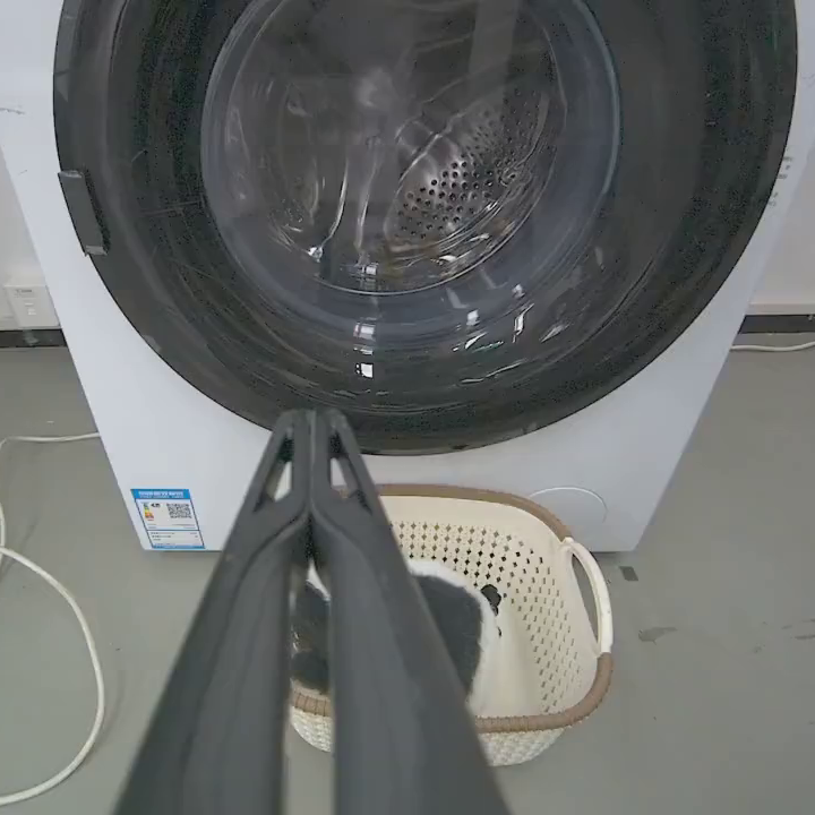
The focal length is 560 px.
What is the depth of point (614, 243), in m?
0.412
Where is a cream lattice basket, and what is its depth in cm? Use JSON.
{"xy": [479, 530], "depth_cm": 60.4}
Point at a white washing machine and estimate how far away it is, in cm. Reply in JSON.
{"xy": [408, 213], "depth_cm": 46.7}
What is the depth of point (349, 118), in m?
0.426
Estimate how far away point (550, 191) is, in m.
0.444
